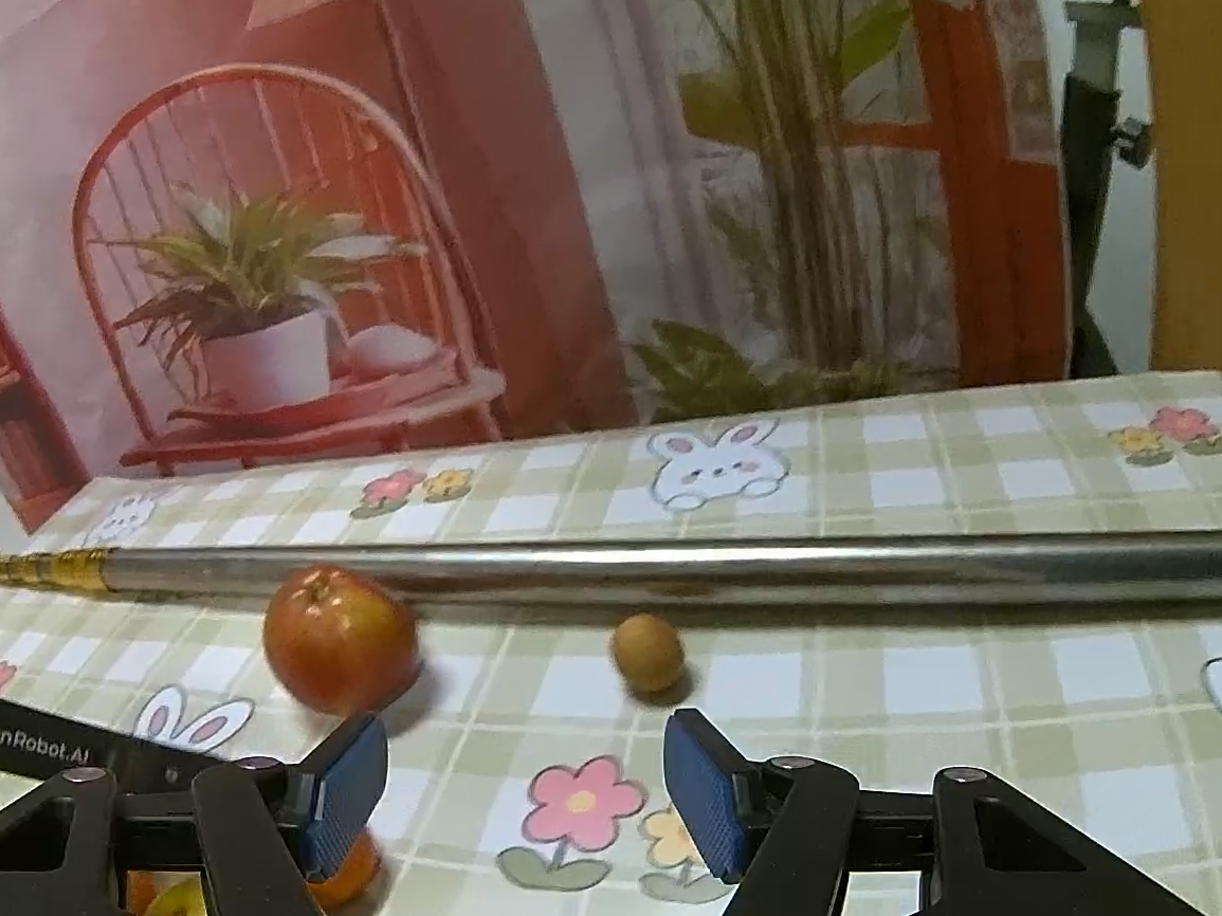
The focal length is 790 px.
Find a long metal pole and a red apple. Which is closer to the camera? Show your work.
Long metal pole: at (1128, 567), depth ≈ 22.6 cm
Red apple: at (340, 643), depth ≈ 29.3 cm
Depths: 22.6 < 29.3
Closer: long metal pole
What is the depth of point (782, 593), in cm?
28.6
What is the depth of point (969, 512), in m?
0.311
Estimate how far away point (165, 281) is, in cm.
67.8
